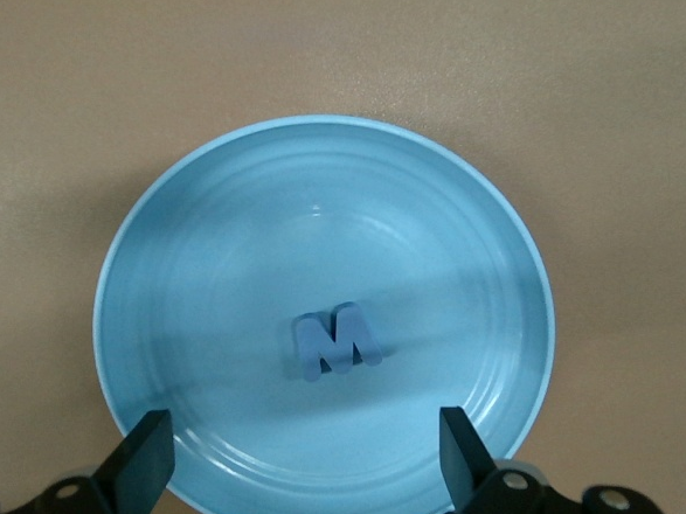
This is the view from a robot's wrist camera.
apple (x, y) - not visible
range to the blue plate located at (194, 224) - 196 mm
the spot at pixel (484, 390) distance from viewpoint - 213 mm
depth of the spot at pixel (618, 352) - 220 mm
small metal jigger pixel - not in this picture
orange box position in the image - not in the image
